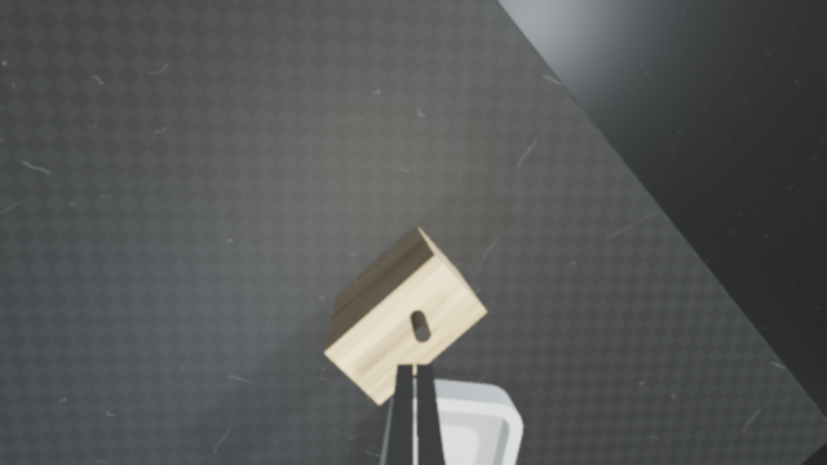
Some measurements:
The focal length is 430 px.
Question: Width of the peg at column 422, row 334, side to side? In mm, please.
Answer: About 8 mm.

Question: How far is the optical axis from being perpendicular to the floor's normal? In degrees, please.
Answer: About 77°.

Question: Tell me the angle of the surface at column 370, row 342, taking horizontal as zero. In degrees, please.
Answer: About 0°.

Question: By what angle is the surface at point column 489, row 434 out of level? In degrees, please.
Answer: About 0°.

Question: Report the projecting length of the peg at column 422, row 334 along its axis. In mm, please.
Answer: About 20 mm.

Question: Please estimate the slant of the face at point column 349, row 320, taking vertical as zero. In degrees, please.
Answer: About 0°.

